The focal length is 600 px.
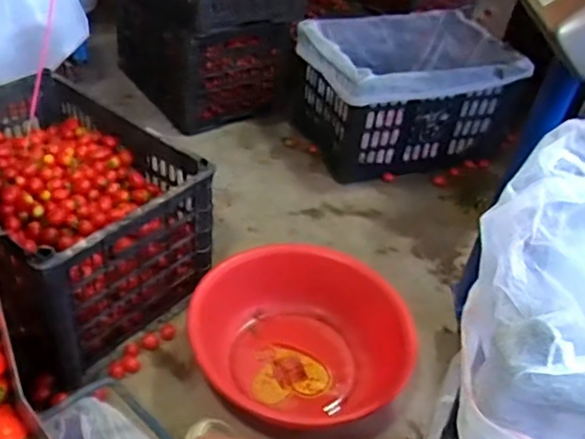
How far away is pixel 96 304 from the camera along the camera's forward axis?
0.920 m

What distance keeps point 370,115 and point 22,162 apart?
0.759 m

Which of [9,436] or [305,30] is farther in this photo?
[305,30]

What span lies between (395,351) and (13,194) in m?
0.701

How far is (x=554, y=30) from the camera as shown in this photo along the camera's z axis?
0.693m

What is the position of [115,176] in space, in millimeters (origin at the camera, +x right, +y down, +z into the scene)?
(-332, -80, 1111)

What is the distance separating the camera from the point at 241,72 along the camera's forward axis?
5.287ft

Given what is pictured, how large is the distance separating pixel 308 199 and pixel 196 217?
0.459 meters

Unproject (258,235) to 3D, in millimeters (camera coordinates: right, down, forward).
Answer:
(-78, 37, 1350)

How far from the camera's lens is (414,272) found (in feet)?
4.123

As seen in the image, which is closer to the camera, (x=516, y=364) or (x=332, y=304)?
(x=516, y=364)

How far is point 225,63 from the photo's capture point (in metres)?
1.520

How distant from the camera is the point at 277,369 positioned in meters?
1.070

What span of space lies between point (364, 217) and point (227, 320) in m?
0.451

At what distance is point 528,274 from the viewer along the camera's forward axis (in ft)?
1.470

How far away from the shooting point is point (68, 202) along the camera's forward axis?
1010 millimetres

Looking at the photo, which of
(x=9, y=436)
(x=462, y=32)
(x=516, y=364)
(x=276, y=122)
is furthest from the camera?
(x=276, y=122)

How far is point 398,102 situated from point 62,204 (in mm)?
783

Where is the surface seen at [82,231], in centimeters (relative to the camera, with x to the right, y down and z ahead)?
(-35.2, 2.0, 98.7)

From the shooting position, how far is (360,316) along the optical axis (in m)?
1.080

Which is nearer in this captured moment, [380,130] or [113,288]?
[113,288]

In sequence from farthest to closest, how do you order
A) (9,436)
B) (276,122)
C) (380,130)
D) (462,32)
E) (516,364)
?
1. (276,122)
2. (462,32)
3. (380,130)
4. (9,436)
5. (516,364)

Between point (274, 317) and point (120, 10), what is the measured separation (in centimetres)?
108.0
